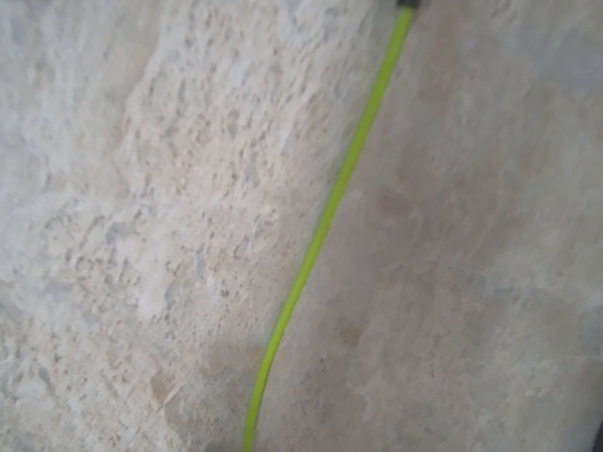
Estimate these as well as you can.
How far apart are the surface at <125, 293> and the surface at <483, 345> in real space, point to point? Answer in a sentence.
=> distance from the surface at <125, 293> to the surface at <483, 345> is roughly 11.3 cm
Find which of the surface at <37, 32> and the surface at <483, 345> lies farther from the camera. Answer in a sentence.
=> Of the surface at <37, 32> and the surface at <483, 345>, the camera is farther from the surface at <483, 345>.
The surface at <437, 76>: less than 22 cm from camera?
=> Yes
